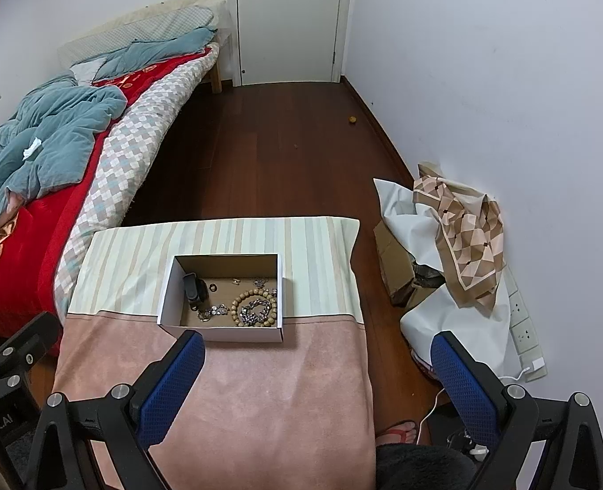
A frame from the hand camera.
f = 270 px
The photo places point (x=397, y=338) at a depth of 83.8cm.
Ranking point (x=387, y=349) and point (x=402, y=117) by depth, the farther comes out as point (x=402, y=117).
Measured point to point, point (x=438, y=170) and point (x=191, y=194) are 109.5cm apart.
